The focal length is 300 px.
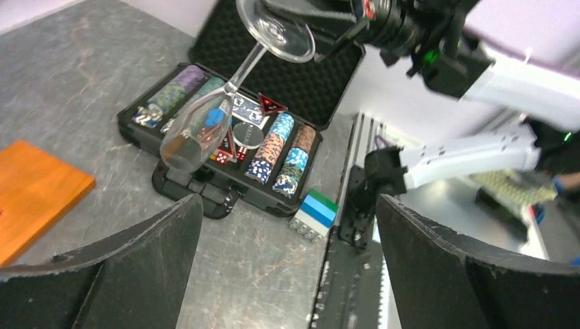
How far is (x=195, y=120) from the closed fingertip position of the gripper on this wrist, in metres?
0.195

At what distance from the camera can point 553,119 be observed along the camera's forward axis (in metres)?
0.394

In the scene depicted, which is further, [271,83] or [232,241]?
[271,83]

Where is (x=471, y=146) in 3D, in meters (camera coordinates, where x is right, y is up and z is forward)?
(0.287, 0.031, 0.476)

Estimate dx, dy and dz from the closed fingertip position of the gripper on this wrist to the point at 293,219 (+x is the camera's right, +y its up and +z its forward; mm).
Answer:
(-1, -77, 371)

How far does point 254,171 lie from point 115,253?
41.7 cm

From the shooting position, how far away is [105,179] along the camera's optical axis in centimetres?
45.7

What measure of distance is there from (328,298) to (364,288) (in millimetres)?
75

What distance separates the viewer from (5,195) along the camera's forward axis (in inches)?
14.85

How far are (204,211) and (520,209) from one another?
2.766ft

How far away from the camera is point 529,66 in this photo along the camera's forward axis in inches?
13.86

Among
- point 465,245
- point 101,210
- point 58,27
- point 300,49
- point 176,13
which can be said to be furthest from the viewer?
point 176,13

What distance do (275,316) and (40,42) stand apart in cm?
65.9

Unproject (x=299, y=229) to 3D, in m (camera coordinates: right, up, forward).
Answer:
(0.008, -0.114, 0.525)

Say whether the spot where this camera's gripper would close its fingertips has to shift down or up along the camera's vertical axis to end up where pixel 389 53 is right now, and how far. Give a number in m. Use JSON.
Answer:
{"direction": "up", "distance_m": 0.149}

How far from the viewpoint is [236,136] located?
0.530 meters

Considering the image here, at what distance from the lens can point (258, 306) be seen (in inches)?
17.13

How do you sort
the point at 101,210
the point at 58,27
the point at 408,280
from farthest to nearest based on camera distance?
the point at 58,27
the point at 101,210
the point at 408,280

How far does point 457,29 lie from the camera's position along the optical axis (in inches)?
12.28

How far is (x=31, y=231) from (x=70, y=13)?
51.6cm

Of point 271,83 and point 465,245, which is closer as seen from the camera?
point 465,245

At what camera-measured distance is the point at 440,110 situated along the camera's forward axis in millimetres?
758

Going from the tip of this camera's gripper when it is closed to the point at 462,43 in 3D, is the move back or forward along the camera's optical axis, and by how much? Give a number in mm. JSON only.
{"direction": "forward", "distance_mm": 181}

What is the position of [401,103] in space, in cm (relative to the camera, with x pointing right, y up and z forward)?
(28.2, 16.4, 77.5)

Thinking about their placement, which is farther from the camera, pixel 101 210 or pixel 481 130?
pixel 481 130

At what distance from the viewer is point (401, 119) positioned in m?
0.809

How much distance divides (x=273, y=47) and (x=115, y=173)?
0.389m
